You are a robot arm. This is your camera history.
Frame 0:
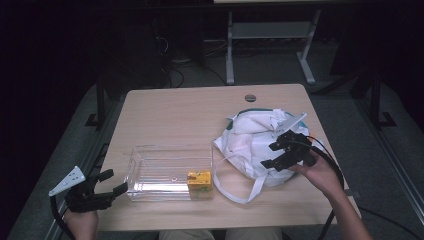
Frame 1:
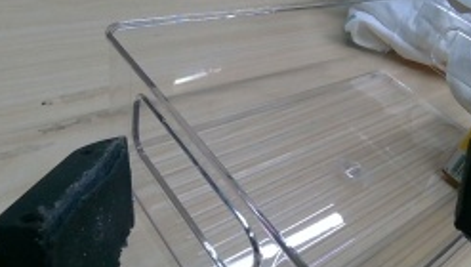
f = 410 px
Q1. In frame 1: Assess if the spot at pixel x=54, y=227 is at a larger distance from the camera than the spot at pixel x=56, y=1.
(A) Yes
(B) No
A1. B

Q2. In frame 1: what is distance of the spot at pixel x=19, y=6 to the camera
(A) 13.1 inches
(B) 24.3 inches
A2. A

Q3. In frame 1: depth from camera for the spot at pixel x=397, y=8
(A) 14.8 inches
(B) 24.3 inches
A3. A

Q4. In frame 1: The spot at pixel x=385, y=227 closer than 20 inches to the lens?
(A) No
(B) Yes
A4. B

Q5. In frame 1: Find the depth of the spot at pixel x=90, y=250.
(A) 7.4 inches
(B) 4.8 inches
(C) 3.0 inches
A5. C

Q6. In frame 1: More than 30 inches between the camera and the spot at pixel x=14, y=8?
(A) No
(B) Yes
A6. A

